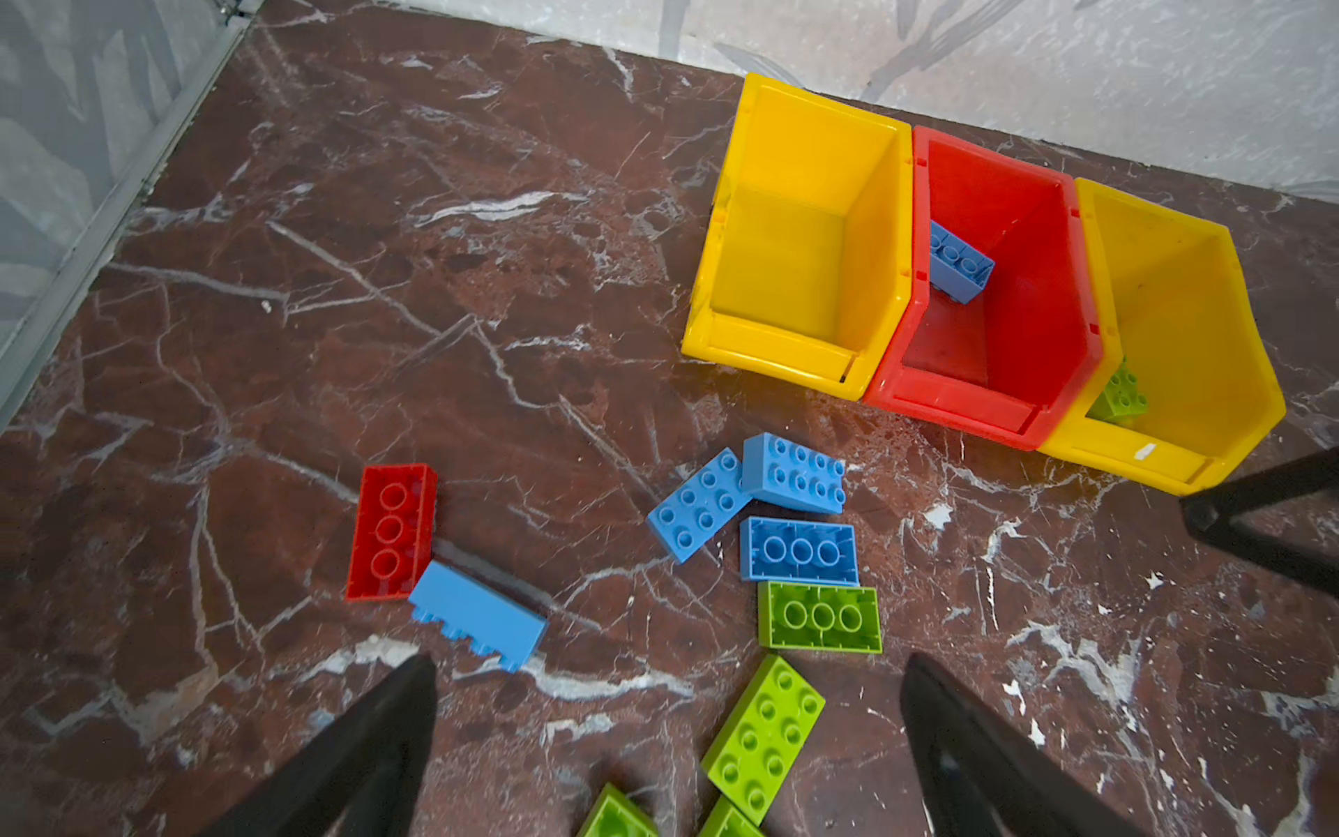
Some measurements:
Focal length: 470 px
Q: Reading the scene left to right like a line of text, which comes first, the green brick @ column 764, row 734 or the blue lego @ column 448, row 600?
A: the blue lego
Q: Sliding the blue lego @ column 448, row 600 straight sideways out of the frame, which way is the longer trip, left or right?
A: right
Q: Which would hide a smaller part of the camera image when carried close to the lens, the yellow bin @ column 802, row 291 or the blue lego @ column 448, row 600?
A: the blue lego
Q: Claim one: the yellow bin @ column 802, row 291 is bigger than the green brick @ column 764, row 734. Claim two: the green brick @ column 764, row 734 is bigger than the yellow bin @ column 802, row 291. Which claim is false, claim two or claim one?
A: claim two
